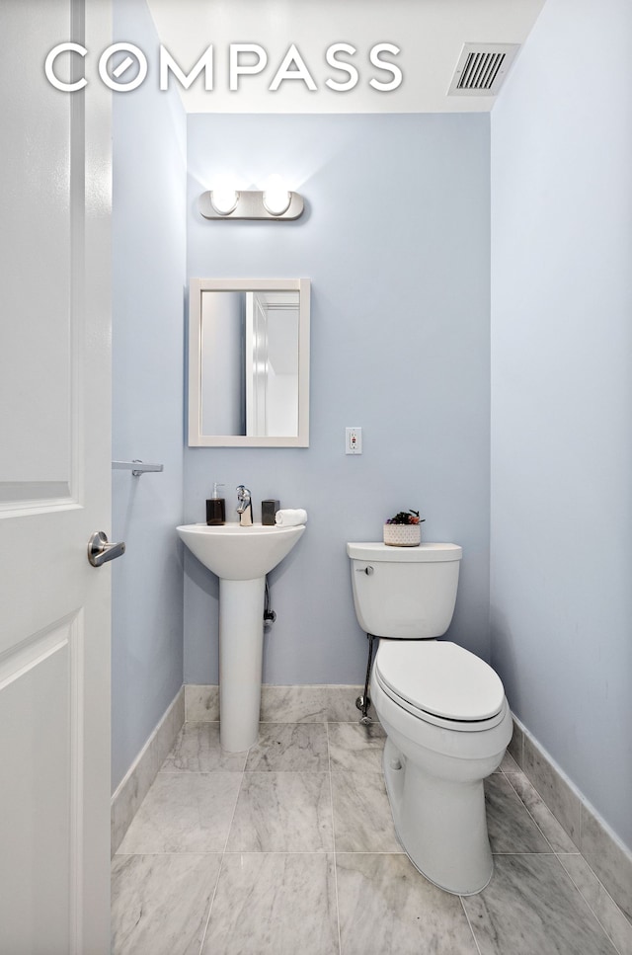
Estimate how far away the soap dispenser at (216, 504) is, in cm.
173.4
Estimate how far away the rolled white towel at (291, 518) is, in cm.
167.0
